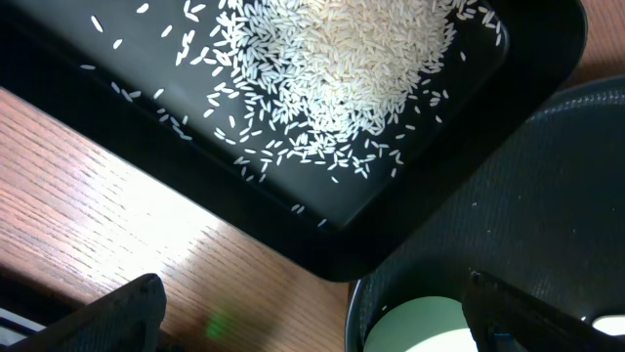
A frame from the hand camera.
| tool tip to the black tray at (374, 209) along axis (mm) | 111 |
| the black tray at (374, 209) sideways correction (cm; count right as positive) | 4.0 |
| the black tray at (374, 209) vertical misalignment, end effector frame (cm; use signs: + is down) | 4.1 |
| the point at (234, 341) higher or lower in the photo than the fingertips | lower |
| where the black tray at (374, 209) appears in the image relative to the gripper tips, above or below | above |
